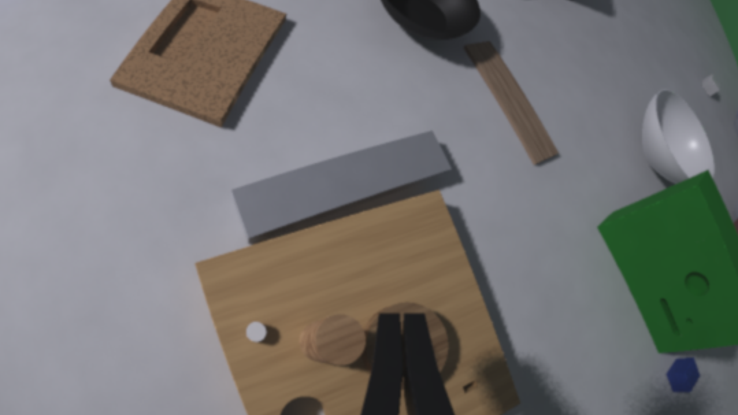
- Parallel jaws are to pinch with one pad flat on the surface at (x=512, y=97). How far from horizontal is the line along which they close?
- 90°.
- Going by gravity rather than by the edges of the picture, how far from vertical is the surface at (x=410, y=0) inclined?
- 89°.
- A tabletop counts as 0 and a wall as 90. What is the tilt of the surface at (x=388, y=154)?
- 0°.
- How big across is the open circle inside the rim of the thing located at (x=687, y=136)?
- 4.0 inches.
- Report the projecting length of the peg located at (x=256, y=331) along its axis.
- 0.3 inches.
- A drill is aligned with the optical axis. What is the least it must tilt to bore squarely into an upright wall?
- 65°.
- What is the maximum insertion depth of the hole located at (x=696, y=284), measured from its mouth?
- 0.3 inches.
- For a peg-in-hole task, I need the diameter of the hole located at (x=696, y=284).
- 0.8 inches.
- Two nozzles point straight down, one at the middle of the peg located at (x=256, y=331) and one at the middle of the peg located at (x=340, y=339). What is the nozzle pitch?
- 1.3 inches.
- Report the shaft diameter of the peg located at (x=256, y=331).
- 0.4 inches.
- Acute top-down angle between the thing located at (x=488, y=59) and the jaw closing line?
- 62°.
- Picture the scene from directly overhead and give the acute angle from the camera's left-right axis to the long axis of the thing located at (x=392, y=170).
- 24°.
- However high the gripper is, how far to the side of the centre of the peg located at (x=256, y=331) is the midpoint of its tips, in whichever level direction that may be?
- 2.0 inches.
